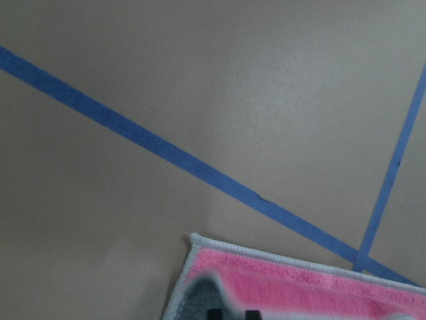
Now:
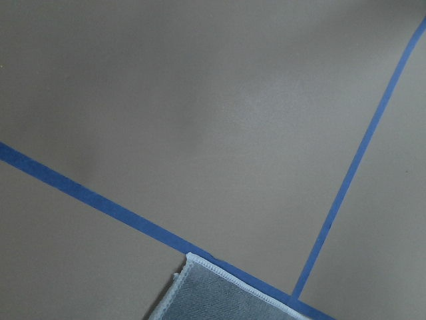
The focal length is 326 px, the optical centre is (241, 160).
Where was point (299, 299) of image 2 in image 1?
[369, 255]
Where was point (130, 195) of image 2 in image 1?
[148, 109]
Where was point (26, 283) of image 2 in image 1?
[16, 224]
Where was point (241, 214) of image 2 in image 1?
[291, 142]
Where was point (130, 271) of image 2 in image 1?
[154, 210]
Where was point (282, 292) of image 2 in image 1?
[348, 246]
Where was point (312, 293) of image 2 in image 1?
[384, 248]
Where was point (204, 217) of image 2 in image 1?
[244, 143]
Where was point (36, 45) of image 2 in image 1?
out of view
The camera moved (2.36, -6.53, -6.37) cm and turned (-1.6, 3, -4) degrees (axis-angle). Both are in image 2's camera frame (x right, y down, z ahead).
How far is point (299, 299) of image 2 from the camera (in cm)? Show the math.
Match in image 1: (369, 255)
Lens distortion: small
Corrected for the turn = (369, 255) rotated by (1.6, -3, 4) degrees = (342, 251)
Shift in y = 251 - 299 = -48 px
Pixels from centre = 251 - 160 = 91 px
Depth = (focal length * move down - pixels from centre * move ahead) / shift = (326 * (-6.53) - 91 * (-6.37)) / (-48) = (-2128.78 - (-579.67)) / (-48) = -1549.11 / (-48) = 32.3 cm
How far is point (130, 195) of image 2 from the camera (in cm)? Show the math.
Match in image 1: (148, 109)
Lens distortion: small
Corrected for the turn = (148, 109) rotated by (1.6, -3, 4) degrees = (133, 92)
Shift in y = 92 - 195 = -103 px
Pixels from centre = 92 - 160 = -68 px
Depth = (focal length * move down - pixels from centre * move ahead) / shift = (326 * (-6.53) - (-68) * (-6.37)) / (-103) = (-2128.78 - 433.16) / (-103) = -2561.94 / (-103) = 24.9 cm
